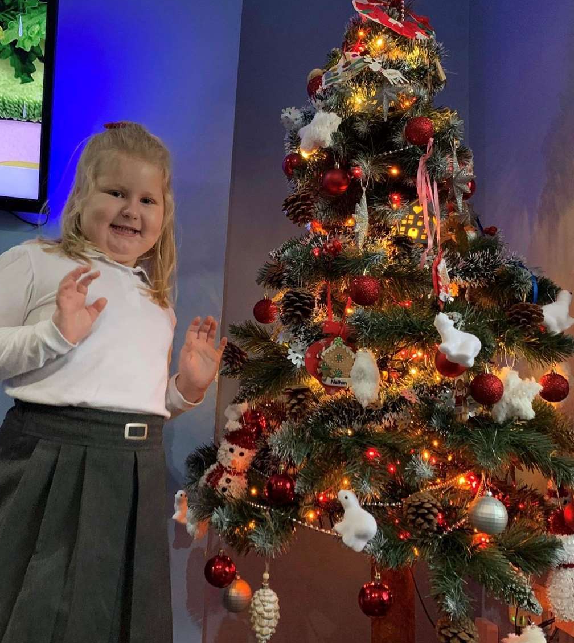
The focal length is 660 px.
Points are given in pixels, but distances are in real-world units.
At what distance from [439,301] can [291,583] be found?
37.5 inches

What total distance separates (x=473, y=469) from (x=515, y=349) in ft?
0.72

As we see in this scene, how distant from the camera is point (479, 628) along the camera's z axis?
145cm

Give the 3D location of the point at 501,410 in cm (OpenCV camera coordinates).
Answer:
(36, 15, 112)

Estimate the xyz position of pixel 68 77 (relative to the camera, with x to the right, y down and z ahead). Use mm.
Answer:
(-543, -607, 1644)

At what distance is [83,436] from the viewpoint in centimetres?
115

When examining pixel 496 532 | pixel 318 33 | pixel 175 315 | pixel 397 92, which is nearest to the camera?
pixel 496 532

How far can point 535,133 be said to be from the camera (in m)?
1.66

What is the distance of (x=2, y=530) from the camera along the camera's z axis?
111cm

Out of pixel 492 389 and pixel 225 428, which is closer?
pixel 492 389

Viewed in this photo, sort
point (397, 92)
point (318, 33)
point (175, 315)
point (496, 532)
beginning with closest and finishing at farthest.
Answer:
point (496, 532) → point (397, 92) → point (175, 315) → point (318, 33)

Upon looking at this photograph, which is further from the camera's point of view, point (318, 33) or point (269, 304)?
point (318, 33)

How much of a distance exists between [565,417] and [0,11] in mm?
1519

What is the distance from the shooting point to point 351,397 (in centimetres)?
117

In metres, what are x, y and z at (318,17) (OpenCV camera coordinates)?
(0.10, -0.93, 2.01)

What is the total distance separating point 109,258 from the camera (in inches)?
51.7

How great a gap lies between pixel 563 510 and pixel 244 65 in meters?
1.47

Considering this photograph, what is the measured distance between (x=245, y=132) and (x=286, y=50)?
295 mm

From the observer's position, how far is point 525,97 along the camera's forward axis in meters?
1.74

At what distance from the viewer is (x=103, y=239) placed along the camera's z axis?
1.31 meters

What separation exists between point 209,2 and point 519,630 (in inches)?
64.8

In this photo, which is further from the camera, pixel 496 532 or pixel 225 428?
pixel 225 428

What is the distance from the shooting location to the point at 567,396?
52.9 inches
